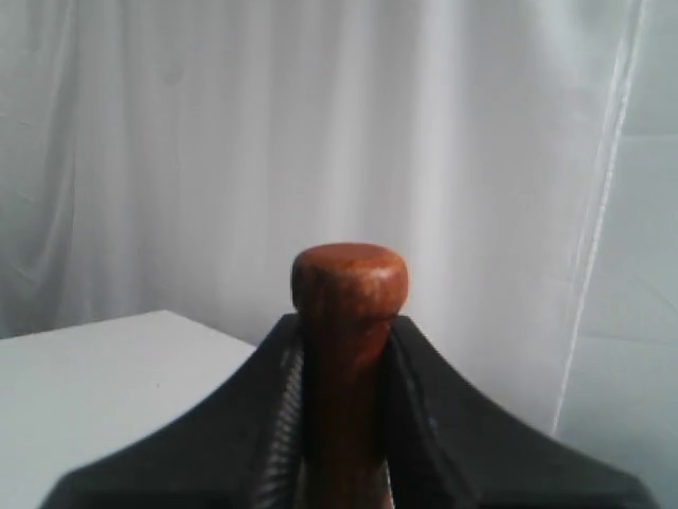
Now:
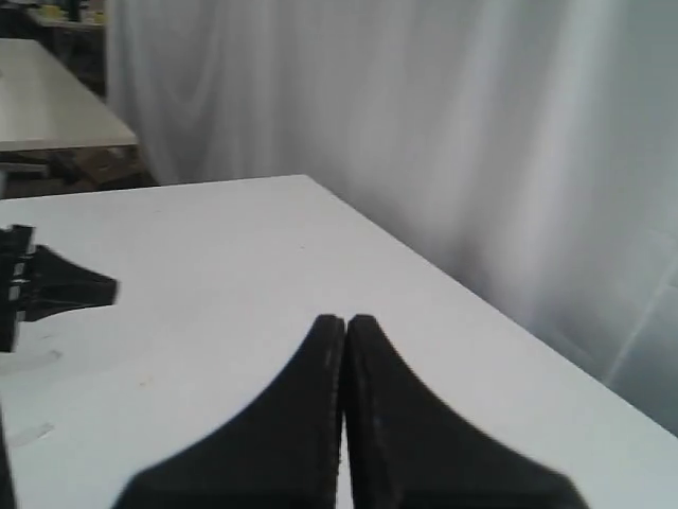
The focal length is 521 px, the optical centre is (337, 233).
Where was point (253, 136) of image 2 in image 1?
[105, 284]
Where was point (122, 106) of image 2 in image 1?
out of view
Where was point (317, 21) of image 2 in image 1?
[165, 147]
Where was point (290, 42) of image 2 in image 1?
[139, 174]
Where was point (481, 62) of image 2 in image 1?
[339, 151]
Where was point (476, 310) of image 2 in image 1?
hidden
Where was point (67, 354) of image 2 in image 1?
out of view
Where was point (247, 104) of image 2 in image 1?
[96, 250]
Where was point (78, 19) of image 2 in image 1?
out of view
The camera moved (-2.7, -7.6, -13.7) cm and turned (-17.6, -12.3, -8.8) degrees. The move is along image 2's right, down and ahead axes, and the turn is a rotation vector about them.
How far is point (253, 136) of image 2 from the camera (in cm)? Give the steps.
Same point in image 1: (105, 284)
Lens distortion: small
Corrected for the turn = (105, 284) rotated by (17.6, 12.3, 8.8) degrees = (233, 98)
Parallax in y = 98 - 136 = -38 px
Pixels from centre = 98 - 233 = -135 px
Depth = (focal length * move down - pixels from centre * move ahead) / parallax = (521 * (-7.6) - (-135) * (-13.7)) / (-38) = (-3959.6 - 1849.5) / (-38) = -5809.1 / (-38) = 152.9 cm
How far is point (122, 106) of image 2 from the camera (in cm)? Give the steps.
Same point in image 1: out of view, so can't triangulate
Depth: about 237.5 cm
